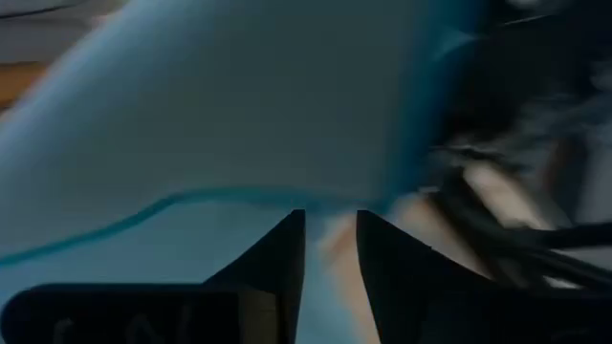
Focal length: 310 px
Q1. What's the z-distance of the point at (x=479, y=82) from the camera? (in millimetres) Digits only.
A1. 271

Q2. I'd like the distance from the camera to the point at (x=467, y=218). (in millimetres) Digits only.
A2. 363

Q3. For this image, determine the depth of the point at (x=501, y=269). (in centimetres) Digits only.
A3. 37.1

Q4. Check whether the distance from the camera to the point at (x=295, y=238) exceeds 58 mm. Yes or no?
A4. yes

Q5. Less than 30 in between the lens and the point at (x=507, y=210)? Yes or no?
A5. yes

